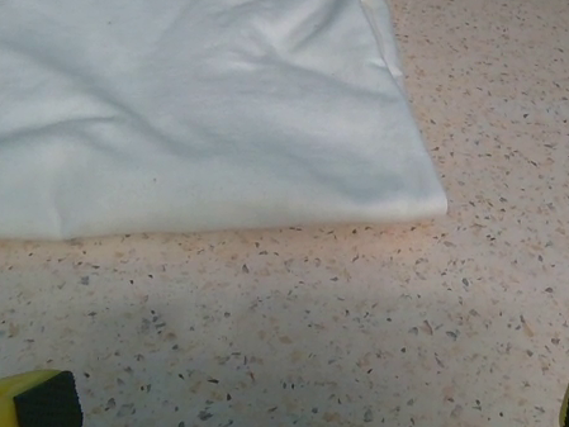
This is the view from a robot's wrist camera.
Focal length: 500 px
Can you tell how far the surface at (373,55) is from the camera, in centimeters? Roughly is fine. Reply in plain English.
From the lens, the surface at (373,55) is about 26 cm away.
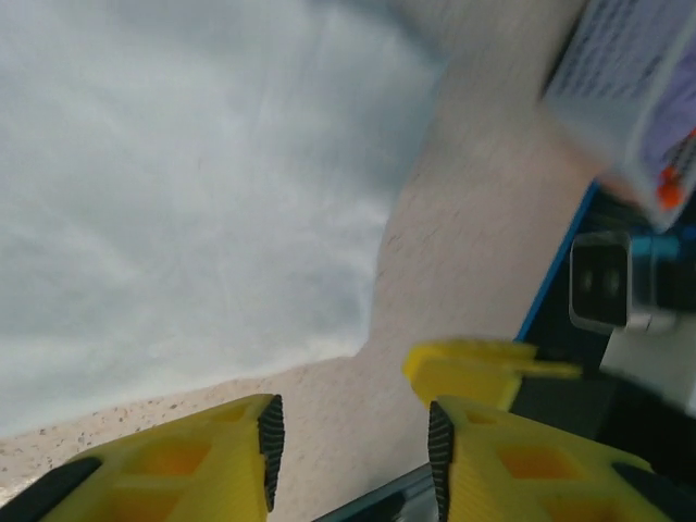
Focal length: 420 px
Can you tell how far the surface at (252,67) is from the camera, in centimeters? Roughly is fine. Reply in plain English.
From the lens, the surface at (252,67) is about 21 cm away.
